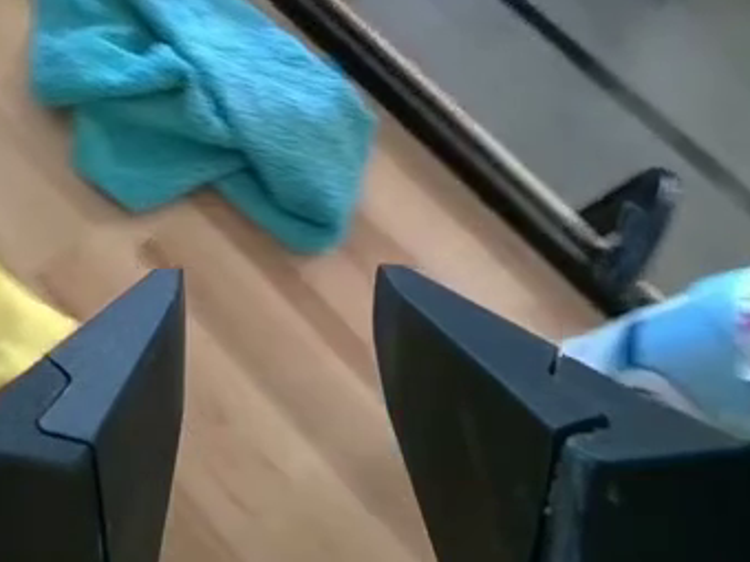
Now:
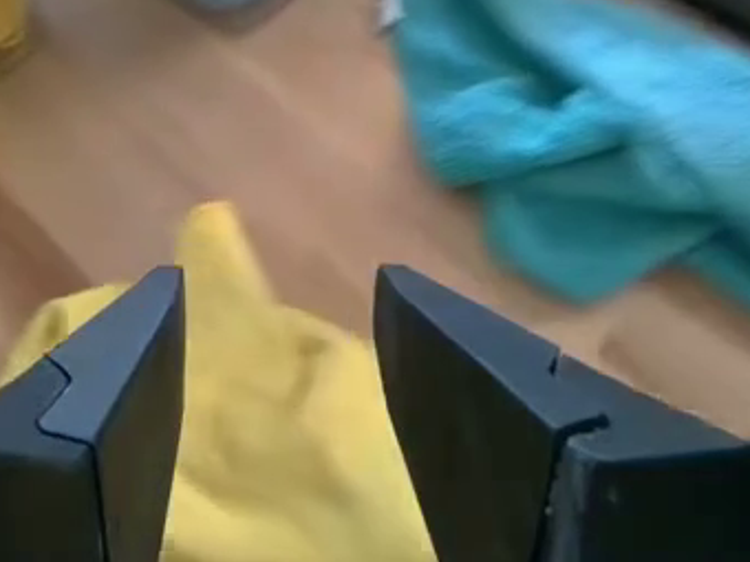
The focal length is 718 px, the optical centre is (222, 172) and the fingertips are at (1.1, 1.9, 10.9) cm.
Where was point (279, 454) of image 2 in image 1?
out of view
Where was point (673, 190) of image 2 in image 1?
[211, 127]
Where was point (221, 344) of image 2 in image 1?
out of view
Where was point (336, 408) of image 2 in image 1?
out of view
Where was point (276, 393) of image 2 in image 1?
out of view
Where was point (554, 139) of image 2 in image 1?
[132, 75]
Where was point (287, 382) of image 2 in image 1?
out of view
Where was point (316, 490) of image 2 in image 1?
out of view
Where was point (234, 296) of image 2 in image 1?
out of view
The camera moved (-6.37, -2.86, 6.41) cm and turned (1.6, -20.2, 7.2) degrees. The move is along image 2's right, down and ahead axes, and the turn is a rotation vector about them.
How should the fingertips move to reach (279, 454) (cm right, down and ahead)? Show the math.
In image 1: out of view, so can't triangulate
Estimated depth ≈ 26.3 cm
Right of the camera = (x − centre x) × depth / focal length = (279 − 222) × 26.3 / 718 = 2.1 cm
Down from the camera = (y − centre y) × depth / focal length = (454 − 172) × 26.3 / 718 = 10.3 cm
Offset = (right, down, depth) − fingertips = (2.1, 10.3, 26.3) − (1.1, 1.9, 10.9) = (1.0, 8.4, 15.4) cm
If I closed now, would that point be between the fingertips? no
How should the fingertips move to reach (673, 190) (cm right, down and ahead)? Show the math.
In image 1: (211, 127)
Lens distortion: small
With the camera's turn undone = (211, 127) rotated by (-1.6, 20.2, -7.2) degrees = (468, 130)
Shift in x = 468 − 673 = -205 px
Pixels from centre = 468 − 222 = 246 px
Depth = (focal length × move right − pixels from centre × move ahead) / shift = (718 × (-6.37) − 246 × 6.41) / (-205) = (-4573.66 − 1576.86) / (-205) = -6150.52 / (-205) = 30.0 cm
Right of the camera ≈ 19.1 cm
Down from the camera ≈ 0.8 cm
Offset = (right, down, depth) − fingertips = (19.1, 0.8, 30.0) − (1.1, 1.9, 10.9) = (18.0, -1.1, 19.1) cm
If I closed now, would that point be between the fingertips? no
